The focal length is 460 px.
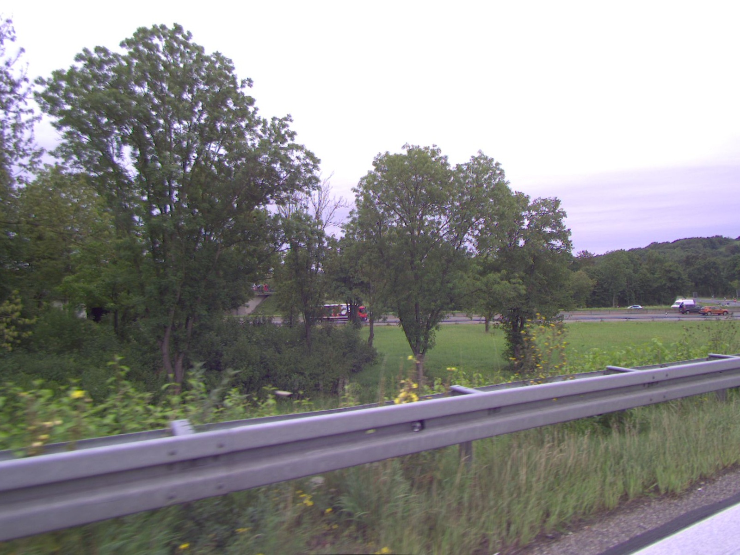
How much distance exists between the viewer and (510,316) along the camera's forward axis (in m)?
34.9

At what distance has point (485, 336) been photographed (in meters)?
56.1

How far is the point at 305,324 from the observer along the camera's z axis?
34.0 metres

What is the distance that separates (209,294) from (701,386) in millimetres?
23166

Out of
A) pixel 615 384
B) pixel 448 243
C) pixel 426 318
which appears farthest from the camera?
pixel 426 318

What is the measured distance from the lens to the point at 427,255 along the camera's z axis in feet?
95.9

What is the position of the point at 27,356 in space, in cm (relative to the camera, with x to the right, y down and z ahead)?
(-1880, 419, 2482)

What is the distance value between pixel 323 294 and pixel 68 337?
16.6 meters

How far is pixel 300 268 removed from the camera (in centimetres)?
3225

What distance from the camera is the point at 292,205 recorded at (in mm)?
30925

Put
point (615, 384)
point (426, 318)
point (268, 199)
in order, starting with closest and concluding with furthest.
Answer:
point (615, 384) < point (268, 199) < point (426, 318)

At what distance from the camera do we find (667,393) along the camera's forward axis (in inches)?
171

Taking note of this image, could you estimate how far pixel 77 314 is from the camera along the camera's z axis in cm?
3422

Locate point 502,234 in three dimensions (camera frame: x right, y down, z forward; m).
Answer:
(9.08, -2.80, 31.26)

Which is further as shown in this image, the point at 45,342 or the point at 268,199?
the point at 45,342

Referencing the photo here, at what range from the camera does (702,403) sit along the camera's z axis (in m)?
5.06

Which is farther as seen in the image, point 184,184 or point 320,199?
point 320,199

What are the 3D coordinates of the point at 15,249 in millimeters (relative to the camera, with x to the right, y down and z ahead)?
(-23998, -1852, 30623)

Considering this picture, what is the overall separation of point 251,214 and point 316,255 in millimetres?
10531

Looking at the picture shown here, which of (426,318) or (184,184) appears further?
(426,318)

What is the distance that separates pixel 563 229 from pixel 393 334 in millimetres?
29046

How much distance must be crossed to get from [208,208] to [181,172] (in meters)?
4.79

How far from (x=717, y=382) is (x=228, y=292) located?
22.9 metres
